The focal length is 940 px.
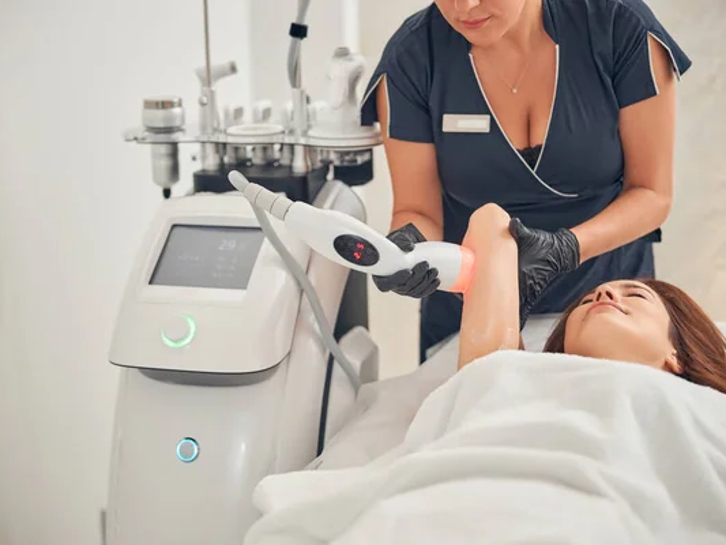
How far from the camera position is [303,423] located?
4.35 feet

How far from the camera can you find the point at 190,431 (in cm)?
125

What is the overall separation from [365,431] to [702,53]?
1.49 m

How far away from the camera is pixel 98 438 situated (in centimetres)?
209

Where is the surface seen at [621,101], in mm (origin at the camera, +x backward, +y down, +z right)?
(-1476, -269, 406)

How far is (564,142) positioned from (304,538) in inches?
30.2

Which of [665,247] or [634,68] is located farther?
[665,247]

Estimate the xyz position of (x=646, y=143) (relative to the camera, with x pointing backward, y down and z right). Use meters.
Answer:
(-1.48, -0.20, 0.45)

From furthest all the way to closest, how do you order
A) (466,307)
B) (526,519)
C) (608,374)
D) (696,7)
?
(696,7) > (466,307) > (608,374) > (526,519)

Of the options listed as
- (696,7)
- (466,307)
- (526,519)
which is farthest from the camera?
(696,7)

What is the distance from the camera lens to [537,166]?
152 cm

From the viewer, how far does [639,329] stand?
1.33m

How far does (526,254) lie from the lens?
140 centimetres

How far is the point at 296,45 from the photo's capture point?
153 cm

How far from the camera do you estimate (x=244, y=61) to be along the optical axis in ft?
8.28

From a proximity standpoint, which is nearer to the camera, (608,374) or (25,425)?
(608,374)

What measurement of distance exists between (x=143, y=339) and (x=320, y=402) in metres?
0.28

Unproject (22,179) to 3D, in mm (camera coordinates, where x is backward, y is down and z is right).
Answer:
(-1745, -175, -638)

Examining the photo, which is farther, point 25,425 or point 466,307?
point 25,425

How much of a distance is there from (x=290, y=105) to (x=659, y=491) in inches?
36.5

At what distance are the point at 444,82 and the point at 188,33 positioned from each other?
35.5 inches

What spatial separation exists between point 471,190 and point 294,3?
1134 mm

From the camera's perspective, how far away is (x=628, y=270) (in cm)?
167
